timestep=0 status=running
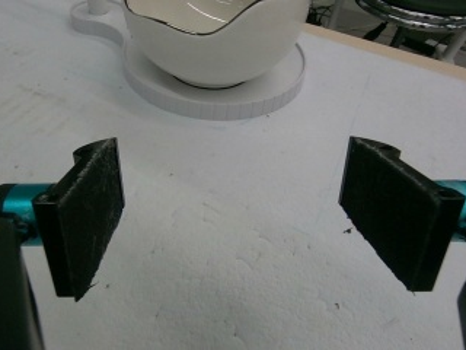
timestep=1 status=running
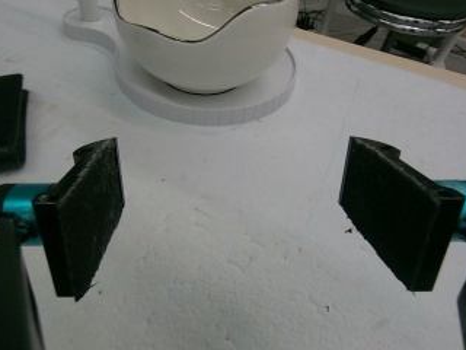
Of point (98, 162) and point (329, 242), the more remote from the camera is point (329, 242).
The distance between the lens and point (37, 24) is 0.33 metres.
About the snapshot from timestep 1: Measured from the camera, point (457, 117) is 0.29 metres away.
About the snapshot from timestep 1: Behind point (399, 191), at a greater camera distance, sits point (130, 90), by 0.16 metres.
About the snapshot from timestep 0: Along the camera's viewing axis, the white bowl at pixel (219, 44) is 0.19 metres out.
